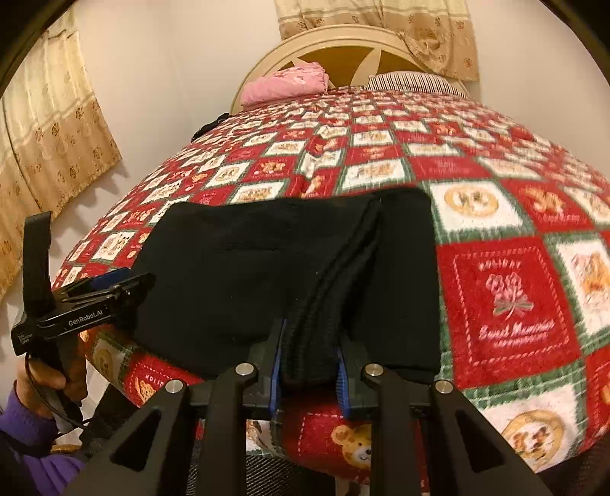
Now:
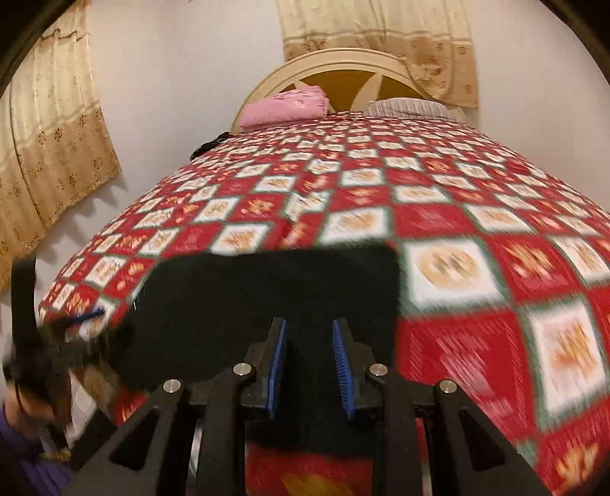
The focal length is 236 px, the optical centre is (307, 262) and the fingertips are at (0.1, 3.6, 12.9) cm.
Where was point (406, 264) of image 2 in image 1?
[431, 198]
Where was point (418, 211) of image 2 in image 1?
[434, 161]
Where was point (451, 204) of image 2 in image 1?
[464, 157]
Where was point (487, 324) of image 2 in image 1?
[516, 248]
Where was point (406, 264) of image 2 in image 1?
[432, 198]
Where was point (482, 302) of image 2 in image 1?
[509, 230]
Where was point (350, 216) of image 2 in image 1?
[367, 167]
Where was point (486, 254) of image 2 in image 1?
[505, 193]
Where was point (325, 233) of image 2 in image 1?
[344, 181]
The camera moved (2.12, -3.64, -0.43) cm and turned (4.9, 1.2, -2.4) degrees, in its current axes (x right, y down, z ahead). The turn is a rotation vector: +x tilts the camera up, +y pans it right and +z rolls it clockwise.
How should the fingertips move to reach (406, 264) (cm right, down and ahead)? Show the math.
Same point in image 1: (431, 198)
Lens distortion: too large to triangulate
Depth: about 19.1 cm
Right of the camera: about 8.5 cm
Down from the camera: about 0.2 cm
Offset = (right, down, depth) - fingertips = (8.5, 0.2, 19.1) - (0.1, 3.6, 12.9) = (8.4, -3.4, 6.2) cm
Between the fingers? no
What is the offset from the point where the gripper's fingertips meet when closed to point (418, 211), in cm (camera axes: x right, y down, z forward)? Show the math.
Same point in image 1: (434, 161)
Lens distortion: too large to triangulate
Depth: about 26.7 cm
Right of the camera: about 13.9 cm
Down from the camera: about -6.4 cm
Offset = (right, down, depth) - fingertips = (13.9, -6.4, 26.7) - (0.1, 3.6, 12.9) = (13.8, -10.0, 13.8) cm
Between the fingers? no
